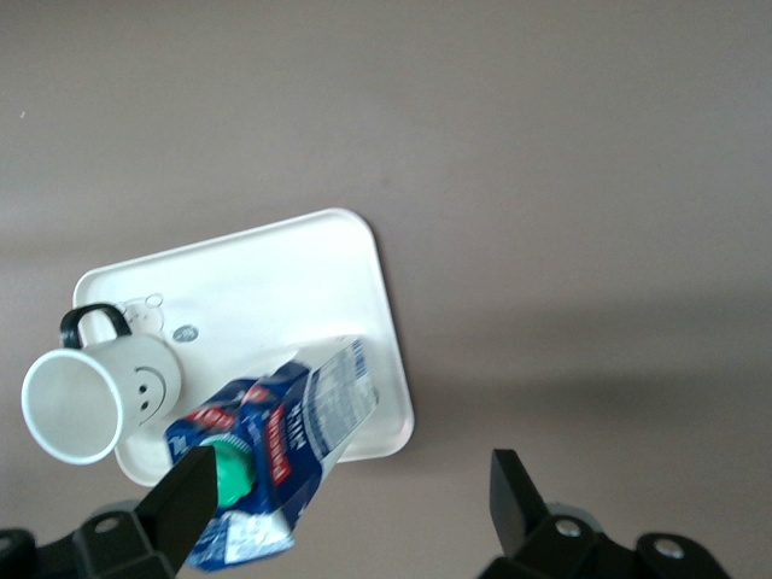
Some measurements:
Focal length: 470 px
Say which of the milk @ (284, 446) and the cup @ (92, 399) is closer to the gripper's fingertips. Tell me briefly.
Pretty sure it's the milk.
